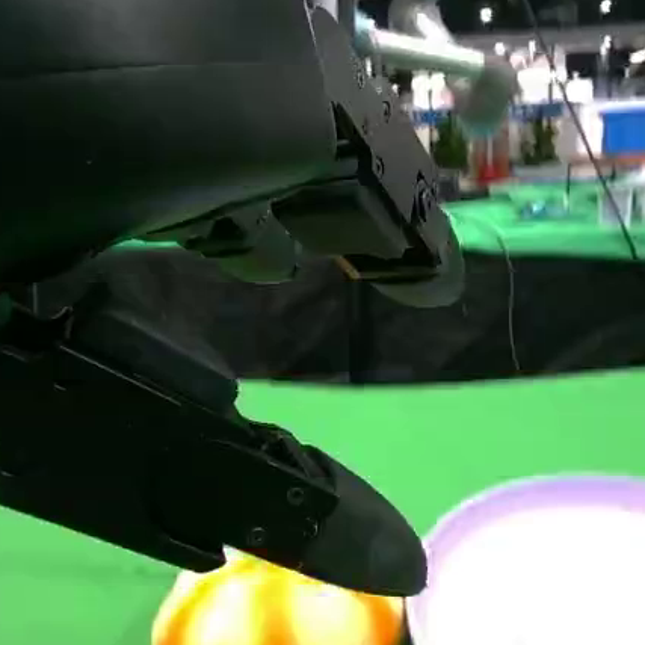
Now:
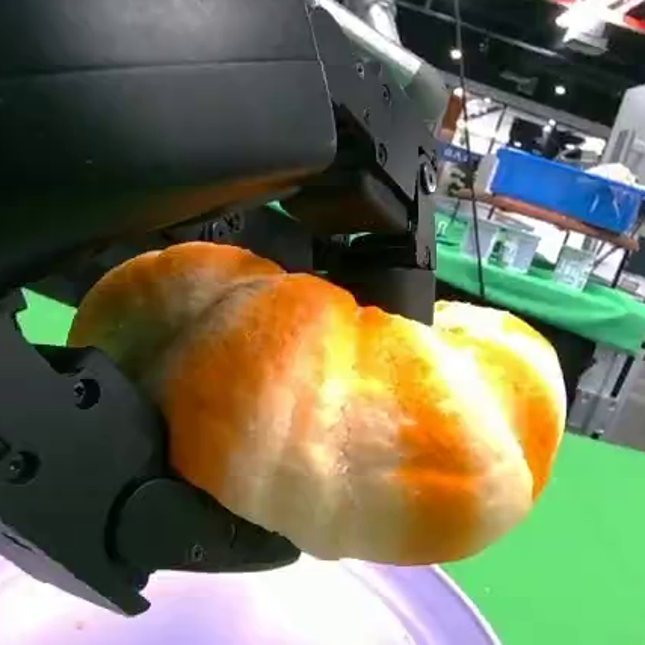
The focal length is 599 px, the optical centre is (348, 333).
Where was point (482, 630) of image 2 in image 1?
out of view
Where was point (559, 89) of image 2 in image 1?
[604, 6]
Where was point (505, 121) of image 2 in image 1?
[557, 59]
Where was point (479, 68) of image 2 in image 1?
[513, 17]
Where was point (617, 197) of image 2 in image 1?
out of view
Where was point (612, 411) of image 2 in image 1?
out of view
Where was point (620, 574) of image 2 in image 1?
out of view
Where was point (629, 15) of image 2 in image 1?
out of view
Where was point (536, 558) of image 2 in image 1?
out of view
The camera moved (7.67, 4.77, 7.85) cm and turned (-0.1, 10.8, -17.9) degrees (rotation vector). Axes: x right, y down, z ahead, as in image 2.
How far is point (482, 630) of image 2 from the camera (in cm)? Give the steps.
Same point in image 1: out of view, so can't triangulate
Estimated depth ≈ 21.3 cm
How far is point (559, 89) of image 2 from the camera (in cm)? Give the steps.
Same point in image 1: (604, 6)
Lens distortion: too large to triangulate
Estimated depth ≈ 495.2 cm
